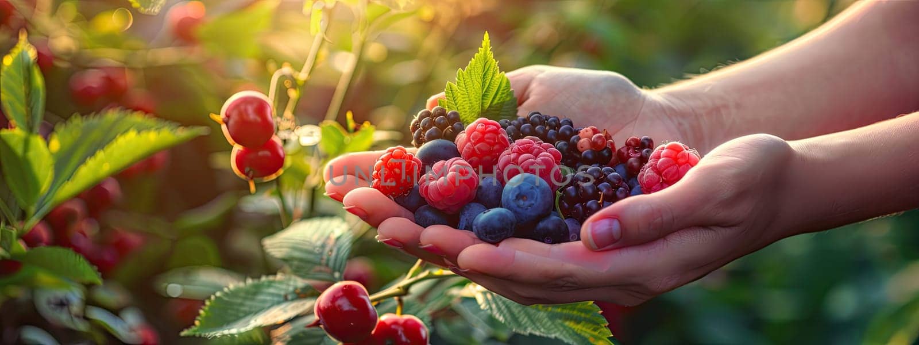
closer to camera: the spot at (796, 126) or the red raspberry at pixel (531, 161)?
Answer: the red raspberry at pixel (531, 161)
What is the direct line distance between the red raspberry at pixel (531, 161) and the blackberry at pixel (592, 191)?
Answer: 2.3 cm
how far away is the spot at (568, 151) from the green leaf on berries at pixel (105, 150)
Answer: 16.0 cm
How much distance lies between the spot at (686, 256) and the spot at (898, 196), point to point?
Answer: 10.2 cm
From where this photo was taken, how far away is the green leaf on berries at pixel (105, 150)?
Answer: 30.9 cm
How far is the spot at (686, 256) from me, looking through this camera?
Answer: 29.9 cm
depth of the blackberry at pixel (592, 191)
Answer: 31.9 cm
